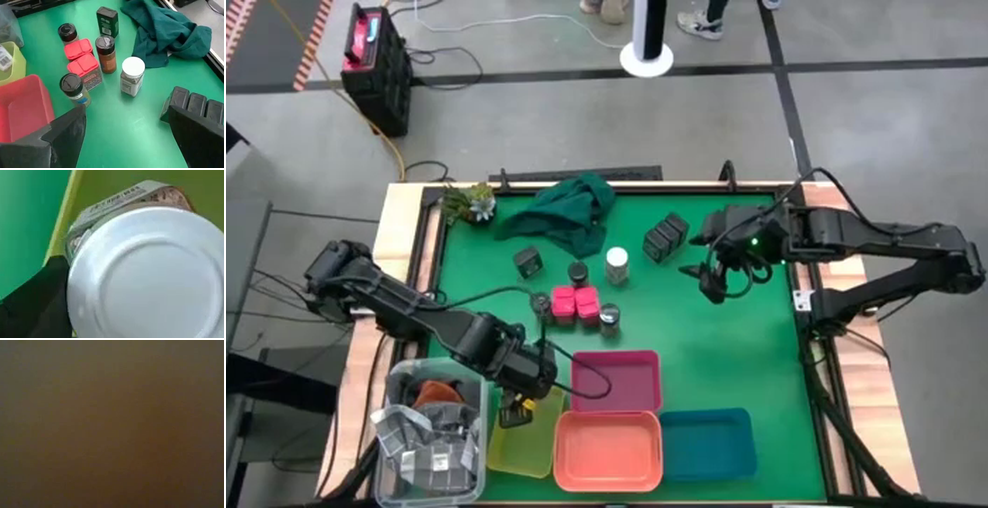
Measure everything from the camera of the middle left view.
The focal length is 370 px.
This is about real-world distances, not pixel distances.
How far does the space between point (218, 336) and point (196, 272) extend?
0.058 feet

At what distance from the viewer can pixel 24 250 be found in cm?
23.8

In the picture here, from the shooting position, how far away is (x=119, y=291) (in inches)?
3.64

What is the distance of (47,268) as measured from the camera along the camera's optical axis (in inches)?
3.79

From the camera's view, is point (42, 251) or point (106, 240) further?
point (42, 251)

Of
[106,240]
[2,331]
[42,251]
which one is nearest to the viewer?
[2,331]

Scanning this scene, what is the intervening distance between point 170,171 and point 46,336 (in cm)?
17.3

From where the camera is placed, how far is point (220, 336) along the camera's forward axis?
9.5 centimetres

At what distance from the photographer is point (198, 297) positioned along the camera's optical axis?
0.09 meters

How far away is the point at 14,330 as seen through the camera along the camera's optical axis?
66 millimetres

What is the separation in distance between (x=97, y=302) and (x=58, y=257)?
0.071ft

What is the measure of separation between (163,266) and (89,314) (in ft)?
0.07

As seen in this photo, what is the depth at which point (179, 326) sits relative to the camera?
0.312 ft

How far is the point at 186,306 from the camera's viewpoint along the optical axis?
3.69 inches

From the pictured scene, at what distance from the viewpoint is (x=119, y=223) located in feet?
0.29

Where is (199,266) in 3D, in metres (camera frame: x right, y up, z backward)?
(0.022, -0.003, -0.091)

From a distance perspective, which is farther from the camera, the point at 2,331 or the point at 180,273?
the point at 180,273

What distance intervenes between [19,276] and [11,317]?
0.586ft

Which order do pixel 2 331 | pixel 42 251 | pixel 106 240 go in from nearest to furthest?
pixel 2 331 < pixel 106 240 < pixel 42 251

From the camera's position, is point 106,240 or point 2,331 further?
point 106,240

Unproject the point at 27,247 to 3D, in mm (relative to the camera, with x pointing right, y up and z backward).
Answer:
(-54, 5, -237)

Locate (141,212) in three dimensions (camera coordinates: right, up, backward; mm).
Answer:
(7, 10, -89)

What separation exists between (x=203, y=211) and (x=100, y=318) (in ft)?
0.54
